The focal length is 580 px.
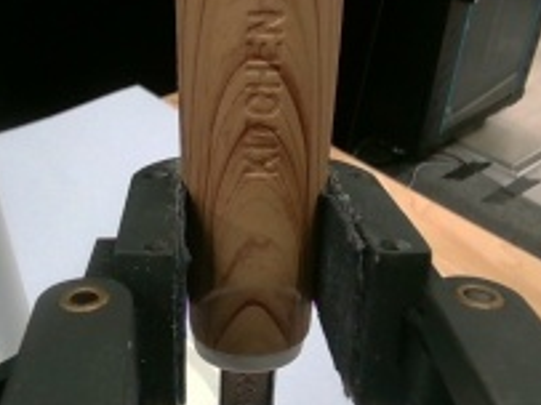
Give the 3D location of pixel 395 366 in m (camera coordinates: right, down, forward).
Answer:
(0.016, 0.022, 0.079)

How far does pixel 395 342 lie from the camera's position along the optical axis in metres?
0.08

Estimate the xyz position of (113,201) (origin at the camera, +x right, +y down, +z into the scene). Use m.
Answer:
(-0.137, -0.001, 0.493)

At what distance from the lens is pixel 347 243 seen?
0.08 meters

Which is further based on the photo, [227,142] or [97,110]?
[97,110]

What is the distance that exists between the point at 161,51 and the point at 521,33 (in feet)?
4.04

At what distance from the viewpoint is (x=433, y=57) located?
1561mm

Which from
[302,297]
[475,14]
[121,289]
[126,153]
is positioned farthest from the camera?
[475,14]

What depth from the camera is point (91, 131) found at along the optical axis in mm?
589

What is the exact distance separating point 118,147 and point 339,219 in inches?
20.01

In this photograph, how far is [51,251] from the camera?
44.0cm

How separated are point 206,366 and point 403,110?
145.6 cm

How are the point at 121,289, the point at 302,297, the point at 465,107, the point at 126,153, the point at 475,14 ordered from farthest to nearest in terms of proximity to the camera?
the point at 465,107, the point at 475,14, the point at 126,153, the point at 302,297, the point at 121,289

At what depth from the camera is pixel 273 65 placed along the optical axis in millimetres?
82

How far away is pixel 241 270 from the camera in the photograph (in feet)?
0.29

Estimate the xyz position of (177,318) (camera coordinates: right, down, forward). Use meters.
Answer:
(-0.012, 0.015, 0.076)

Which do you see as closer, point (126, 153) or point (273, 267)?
point (273, 267)

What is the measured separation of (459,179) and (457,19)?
19.18 inches

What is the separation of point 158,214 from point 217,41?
26 mm

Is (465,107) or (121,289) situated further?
(465,107)

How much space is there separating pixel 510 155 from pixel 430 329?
6.534 ft

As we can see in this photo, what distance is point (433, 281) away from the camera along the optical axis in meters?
0.08

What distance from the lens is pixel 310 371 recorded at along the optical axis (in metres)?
0.36
